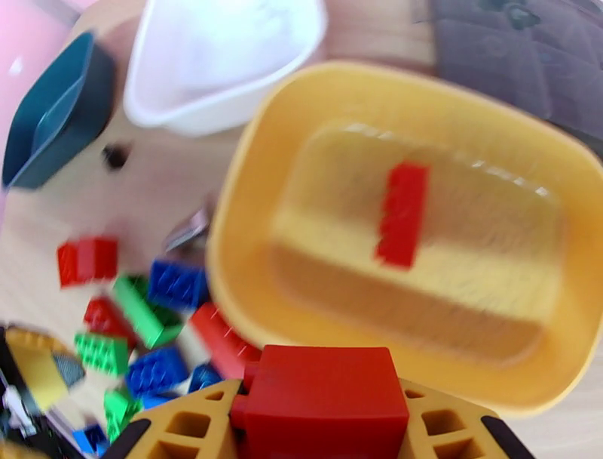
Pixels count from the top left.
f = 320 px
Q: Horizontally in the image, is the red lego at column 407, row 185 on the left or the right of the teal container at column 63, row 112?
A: right
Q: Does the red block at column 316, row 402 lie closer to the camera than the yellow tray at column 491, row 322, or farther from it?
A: closer
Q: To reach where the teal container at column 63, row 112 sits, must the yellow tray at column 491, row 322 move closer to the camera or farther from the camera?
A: farther
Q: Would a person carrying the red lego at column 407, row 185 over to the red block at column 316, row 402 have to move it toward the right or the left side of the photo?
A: left
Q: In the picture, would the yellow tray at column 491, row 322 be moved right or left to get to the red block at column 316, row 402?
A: left
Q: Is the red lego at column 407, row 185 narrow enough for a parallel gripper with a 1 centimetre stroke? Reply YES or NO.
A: NO
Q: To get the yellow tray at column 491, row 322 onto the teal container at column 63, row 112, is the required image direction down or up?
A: up
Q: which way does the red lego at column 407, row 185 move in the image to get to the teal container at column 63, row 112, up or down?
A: up
